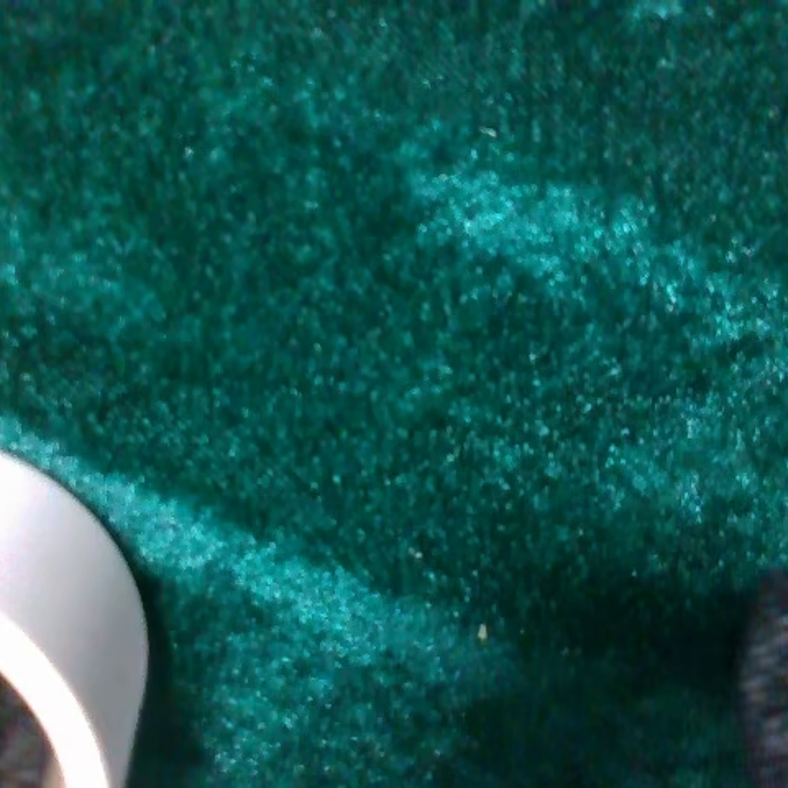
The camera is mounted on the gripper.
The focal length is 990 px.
Operator: left/right + up/down from the tool axis to the mug seen at <2, 544>
Answer in a sentence.
Robot: The sideways and vertical offset from the gripper's axis to the mug seen at <2, 544> is 0.039 m left and 0.025 m up.
Operator: From where this photo was taken, how far away is the mug seen at <2, 544>? Answer in a sentence.
Robot: Looking through the camera, the mug seen at <2, 544> is about 0.095 m away.
